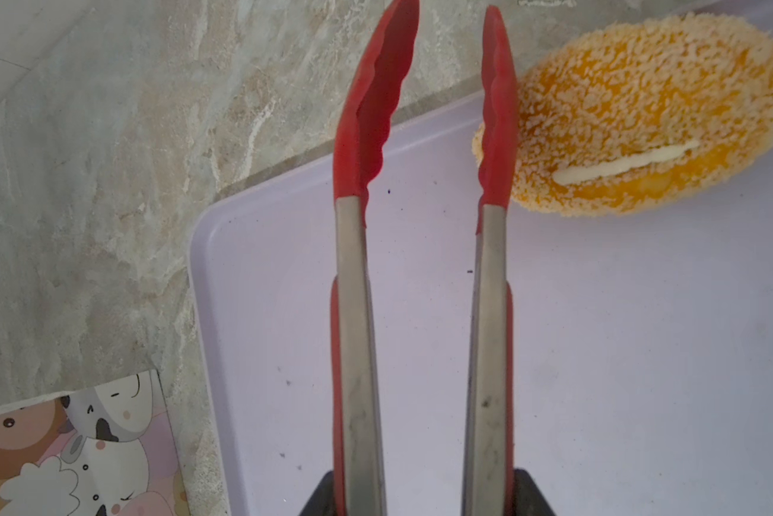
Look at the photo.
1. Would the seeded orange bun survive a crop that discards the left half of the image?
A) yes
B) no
A) yes
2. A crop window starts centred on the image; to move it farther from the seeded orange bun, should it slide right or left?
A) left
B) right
A) left
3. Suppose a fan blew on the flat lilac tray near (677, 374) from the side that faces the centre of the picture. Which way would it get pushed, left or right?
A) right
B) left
A) right
